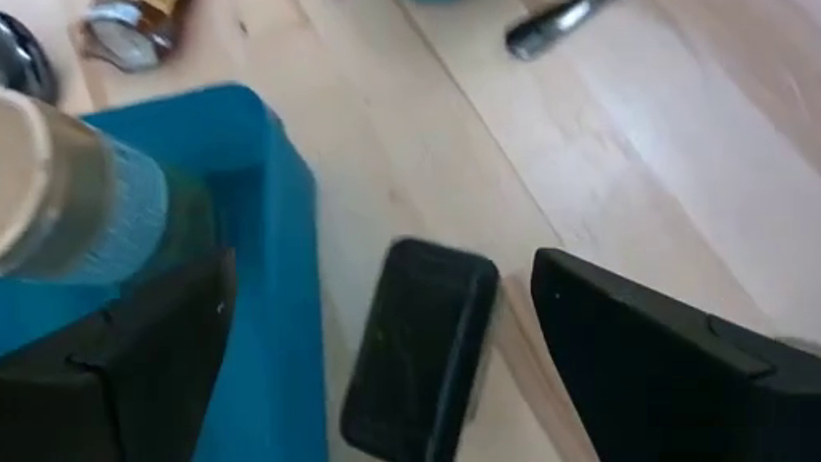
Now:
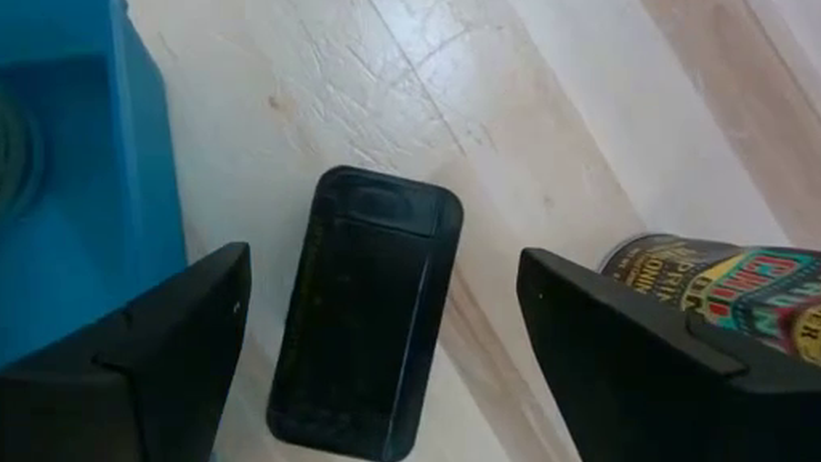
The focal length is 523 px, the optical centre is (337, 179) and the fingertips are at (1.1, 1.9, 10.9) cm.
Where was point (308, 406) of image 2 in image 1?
[367, 419]
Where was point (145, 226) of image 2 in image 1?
[277, 278]
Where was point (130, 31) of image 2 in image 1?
[285, 144]
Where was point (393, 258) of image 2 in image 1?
[439, 305]
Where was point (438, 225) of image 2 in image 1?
[471, 282]
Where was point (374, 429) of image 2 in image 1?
[419, 444]
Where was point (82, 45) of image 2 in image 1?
[252, 159]
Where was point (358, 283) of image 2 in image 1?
[410, 323]
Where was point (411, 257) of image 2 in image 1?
[448, 304]
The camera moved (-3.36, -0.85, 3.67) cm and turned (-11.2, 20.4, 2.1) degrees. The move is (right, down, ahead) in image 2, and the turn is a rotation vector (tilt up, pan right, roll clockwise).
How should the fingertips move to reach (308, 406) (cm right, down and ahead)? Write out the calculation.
Match in image 1: (367, 419)
Lens distortion: small
Without the rotation = (367, 419) rotated by (11.2, -20.4, -2.1) degrees = (187, 312)
Disparity in x = 187 - 308 = -121 px
Pixels from centre = 187 - 337 = -150 px
Depth = (focal length × move right - pixels from centre × move ahead) / disparity = (523 × (-3.36) - (-150) × 3.67) / (-121) = (-1757.28 - (-550.5)) / (-121) = -1206.78 / (-121) = 10.0 cm
Right of the camera = (x - centre x) × depth / focal length = (308 - 337) × 10.0 / 523 = -0.6 cm
Down from the camera = (y - centre y) × depth / focal length = (406 - 179) × 10.0 / 523 = 4.3 cm
Offset = (right, down, depth) - fingertips = (-0.6, 4.3, 10.0) - (1.1, 1.9, 10.9) = (-1.7, 2.4, -0.9) cm
Would the fingertips close on that exact spot? no
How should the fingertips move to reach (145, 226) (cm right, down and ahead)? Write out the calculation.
Match in image 1: (277, 278)
Lens distortion: small
Without the rotation = (277, 278) rotated by (11.2, -20.4, -2.1) degrees = (76, 185)
Disparity in x = 76 - 145 = -69 px
Pixels from centre = 76 - 337 = -261 px
Depth = (focal length × move right - pixels from centre × move ahead) / disparity = (523 × (-3.36) - (-261) × 3.67) / (-69) = (-1757.28 - (-957.87)) / (-69) = -799.41 / (-69) = 11.6 cm
Right of the camera = (x - centre x) × depth / focal length = (145 - 337) × 11.6 / 523 = -4.3 cm
Down from the camera = (y - centre y) × depth / focal length = (226 - 179) × 11.6 / 523 = 1.0 cm
Offset = (right, down, depth) - fingertips = (-4.3, 1.0, 11.6) - (1.1, 1.9, 10.9) = (-5.4, -0.9, 0.7) cm
Would the fingertips close on that exact spot? no
